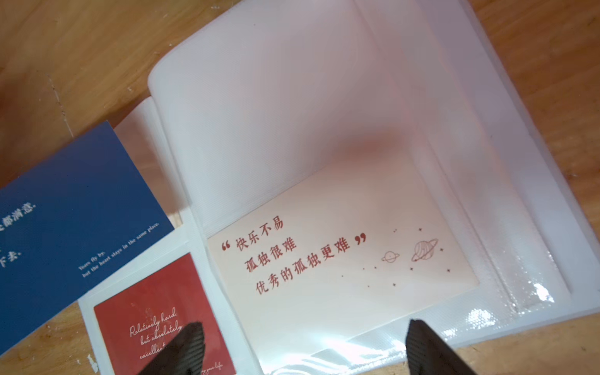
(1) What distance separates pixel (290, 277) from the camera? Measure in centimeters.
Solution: about 17.5 cm
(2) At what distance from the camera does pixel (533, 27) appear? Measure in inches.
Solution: about 5.4 in
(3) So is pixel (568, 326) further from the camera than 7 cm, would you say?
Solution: yes
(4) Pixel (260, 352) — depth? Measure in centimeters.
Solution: about 18.7 cm
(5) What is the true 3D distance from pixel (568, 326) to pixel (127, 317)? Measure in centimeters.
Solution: about 32.8 cm
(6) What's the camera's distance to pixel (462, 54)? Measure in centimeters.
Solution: about 15.0 cm
